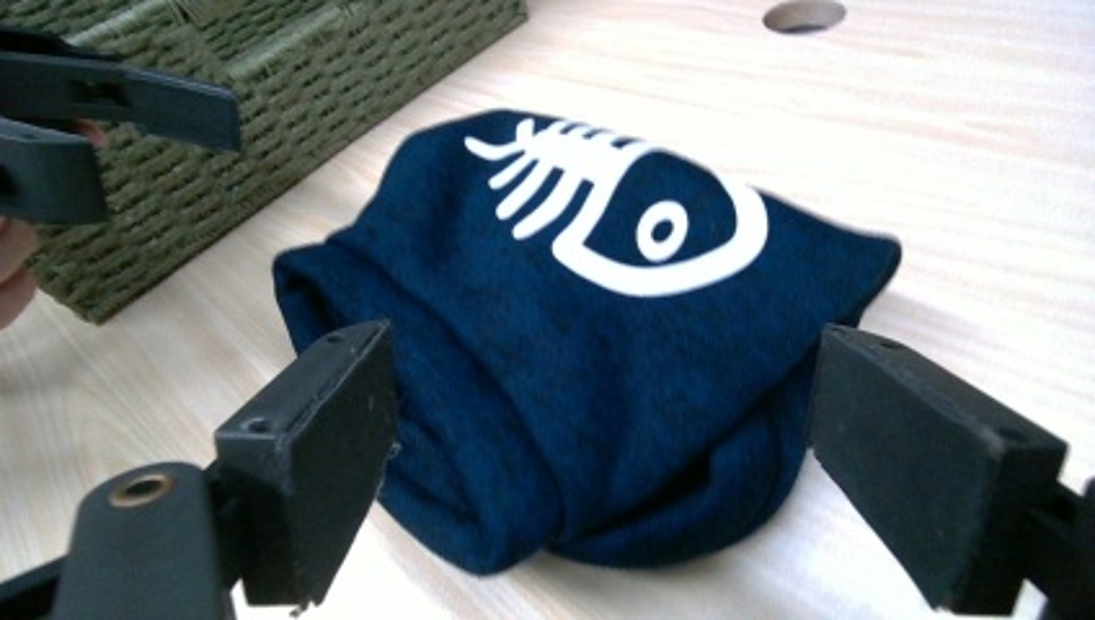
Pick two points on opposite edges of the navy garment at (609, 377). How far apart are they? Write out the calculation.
Actual size ≈ 20.3 cm
Opposite edges: (288, 251), (802, 453)
Size in the image = sqrt((802 - 288)^2 + (453 - 251)^2) = 552 px
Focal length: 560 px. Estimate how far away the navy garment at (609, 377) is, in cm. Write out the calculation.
Distance from the camera = focal length * actual size / size in the image = 560 * 20.3 / 552 = 20.6 cm
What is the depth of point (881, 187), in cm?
25.1
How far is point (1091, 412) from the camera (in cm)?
17.2
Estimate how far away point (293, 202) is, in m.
0.36
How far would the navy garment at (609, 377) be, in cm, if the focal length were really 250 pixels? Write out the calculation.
Distance from the camera = focal length * actual size / size in the image = 250 * 20.3 / 552 = 9.2 cm
